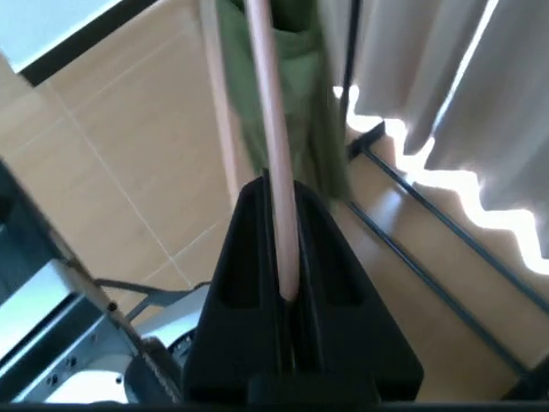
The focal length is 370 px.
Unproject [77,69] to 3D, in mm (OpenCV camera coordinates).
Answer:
(-867, -602, 1600)

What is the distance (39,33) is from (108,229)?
91.0 centimetres

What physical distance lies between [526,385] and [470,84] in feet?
2.330

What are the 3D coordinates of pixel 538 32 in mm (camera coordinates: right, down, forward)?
(456, -300, 677)

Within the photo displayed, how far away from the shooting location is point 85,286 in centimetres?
40.5

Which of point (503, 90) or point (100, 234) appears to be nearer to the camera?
point (503, 90)

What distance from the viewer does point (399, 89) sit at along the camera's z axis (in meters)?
1.106

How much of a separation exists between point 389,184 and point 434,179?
0.425 feet

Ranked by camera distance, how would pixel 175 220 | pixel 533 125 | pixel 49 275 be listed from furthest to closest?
1. pixel 175 220
2. pixel 533 125
3. pixel 49 275

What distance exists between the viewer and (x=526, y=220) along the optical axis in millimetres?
1050

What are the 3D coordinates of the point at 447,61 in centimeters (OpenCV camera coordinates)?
(38.3, -32.1, 85.5)

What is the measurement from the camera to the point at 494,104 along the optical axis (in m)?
0.857

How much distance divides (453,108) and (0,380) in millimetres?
1006

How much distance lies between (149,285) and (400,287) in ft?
2.489

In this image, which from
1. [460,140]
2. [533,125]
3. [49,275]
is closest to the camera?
[49,275]

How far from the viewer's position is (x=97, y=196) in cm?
133.7

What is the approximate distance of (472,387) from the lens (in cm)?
94.2

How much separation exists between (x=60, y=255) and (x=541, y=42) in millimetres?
835

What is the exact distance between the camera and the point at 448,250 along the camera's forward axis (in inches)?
42.80

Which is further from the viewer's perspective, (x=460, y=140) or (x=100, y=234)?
(x=100, y=234)

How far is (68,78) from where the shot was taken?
158.9cm

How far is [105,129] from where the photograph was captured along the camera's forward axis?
1447mm

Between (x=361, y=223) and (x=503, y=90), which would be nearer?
(x=503, y=90)
